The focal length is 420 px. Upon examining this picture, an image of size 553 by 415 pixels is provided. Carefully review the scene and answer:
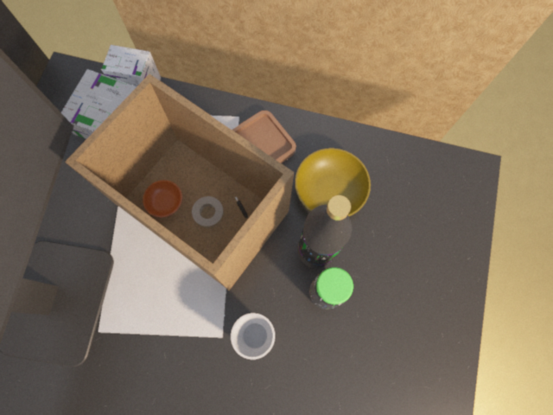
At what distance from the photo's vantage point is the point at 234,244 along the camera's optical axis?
62.5 cm

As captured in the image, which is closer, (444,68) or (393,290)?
(393,290)

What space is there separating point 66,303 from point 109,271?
97mm

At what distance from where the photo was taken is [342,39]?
1.102m

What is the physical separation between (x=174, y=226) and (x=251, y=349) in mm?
288

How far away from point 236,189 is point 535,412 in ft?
4.310

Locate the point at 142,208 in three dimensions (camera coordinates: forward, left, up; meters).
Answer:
(0.865, 0.277, -0.003)

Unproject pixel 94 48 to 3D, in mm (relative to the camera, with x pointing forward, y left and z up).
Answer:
(1807, 783, 683)

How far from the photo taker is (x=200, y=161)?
89.7 cm

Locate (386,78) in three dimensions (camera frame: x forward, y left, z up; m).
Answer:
(1.206, -0.317, 0.371)

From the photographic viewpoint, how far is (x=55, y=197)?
875 millimetres

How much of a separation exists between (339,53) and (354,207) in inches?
20.49

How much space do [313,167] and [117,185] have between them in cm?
39.5

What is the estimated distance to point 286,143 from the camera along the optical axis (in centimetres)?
91.1

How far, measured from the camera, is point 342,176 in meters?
0.891

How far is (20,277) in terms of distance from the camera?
672 mm

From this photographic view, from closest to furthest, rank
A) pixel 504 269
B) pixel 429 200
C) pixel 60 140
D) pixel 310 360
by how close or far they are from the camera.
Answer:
pixel 60 140 < pixel 310 360 < pixel 429 200 < pixel 504 269

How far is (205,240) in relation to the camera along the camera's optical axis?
0.847 meters

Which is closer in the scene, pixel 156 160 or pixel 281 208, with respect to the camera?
pixel 281 208

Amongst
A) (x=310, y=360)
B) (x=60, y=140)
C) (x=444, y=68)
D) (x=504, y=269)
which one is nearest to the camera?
(x=60, y=140)

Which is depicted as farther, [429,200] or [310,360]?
[429,200]

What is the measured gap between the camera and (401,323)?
81.0cm

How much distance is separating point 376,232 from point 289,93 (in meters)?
0.718
